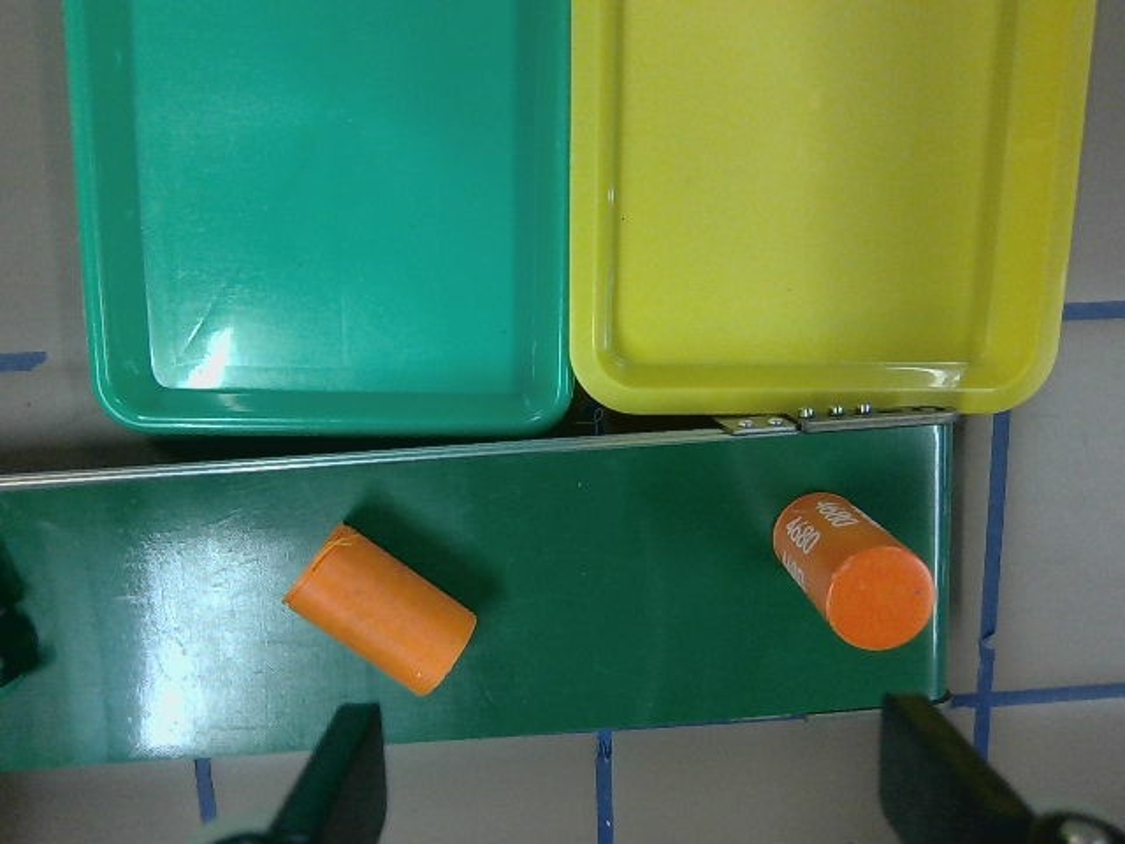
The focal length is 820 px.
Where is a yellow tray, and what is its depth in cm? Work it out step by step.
Location: (821, 189)
Edges: (572, 206), (1073, 206)
Span in the image = 1073 - 572 = 501 px
Physical span ~ 26.4 cm
Distance from the camera = focal length * physical span / span in the image = 820 * 26.4 / 501 = 43.2 cm
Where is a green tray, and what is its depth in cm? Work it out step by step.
Location: (322, 185)
Edges: (79, 217), (565, 217)
Span in the image = 565 - 79 = 486 px
Physical span ~ 24.9 cm
Distance from the camera = focal length * physical span / span in the image = 820 * 24.9 / 486 = 42.0 cm
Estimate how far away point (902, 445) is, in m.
0.408
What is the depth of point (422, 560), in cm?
40.7
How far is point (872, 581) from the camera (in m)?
0.340
